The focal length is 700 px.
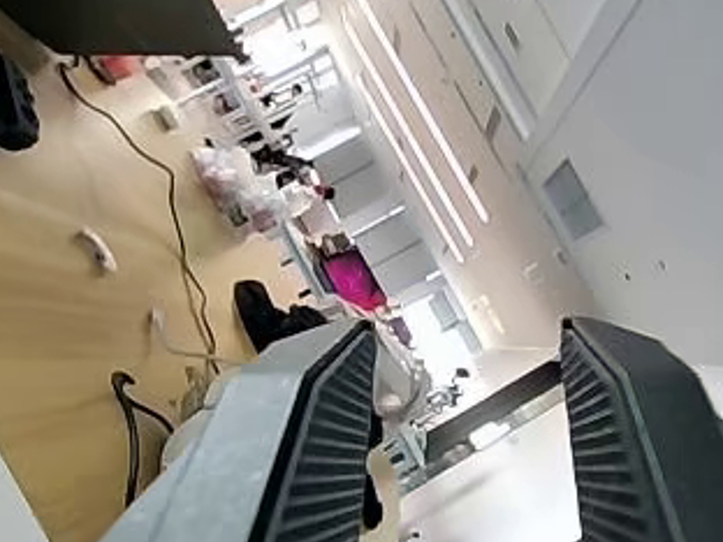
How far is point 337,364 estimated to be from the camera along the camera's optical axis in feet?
0.278

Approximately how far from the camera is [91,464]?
47.6cm

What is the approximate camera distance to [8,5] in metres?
0.833

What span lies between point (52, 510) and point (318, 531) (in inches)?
15.20

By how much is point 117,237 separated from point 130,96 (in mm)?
561

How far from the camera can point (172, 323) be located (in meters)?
0.789

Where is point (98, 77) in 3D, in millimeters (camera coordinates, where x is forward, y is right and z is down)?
(1105, -371, -278)

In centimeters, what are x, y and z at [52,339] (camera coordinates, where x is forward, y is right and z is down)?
(52.4, -20.8, 4.8)

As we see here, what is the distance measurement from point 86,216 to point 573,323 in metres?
0.707

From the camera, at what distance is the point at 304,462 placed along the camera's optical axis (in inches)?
2.81

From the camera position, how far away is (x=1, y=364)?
1.481 ft

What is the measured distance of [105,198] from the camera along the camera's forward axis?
0.819 m

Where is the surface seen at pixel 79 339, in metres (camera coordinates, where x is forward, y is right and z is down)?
(0.568, -0.207, 0.052)

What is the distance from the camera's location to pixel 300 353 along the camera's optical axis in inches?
3.42

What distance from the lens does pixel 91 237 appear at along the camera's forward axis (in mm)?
709
